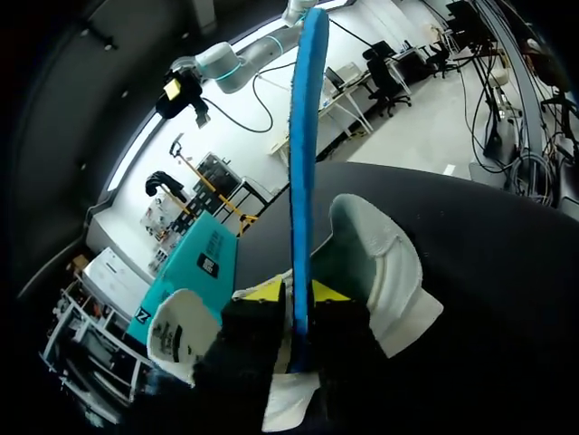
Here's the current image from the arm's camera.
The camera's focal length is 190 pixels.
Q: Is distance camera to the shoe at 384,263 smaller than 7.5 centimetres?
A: no
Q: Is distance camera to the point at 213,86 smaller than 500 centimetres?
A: yes
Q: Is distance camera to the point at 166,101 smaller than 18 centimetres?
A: no
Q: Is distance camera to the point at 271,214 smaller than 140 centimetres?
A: yes
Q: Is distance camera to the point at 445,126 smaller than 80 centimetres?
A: no
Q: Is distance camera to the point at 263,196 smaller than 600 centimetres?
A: yes
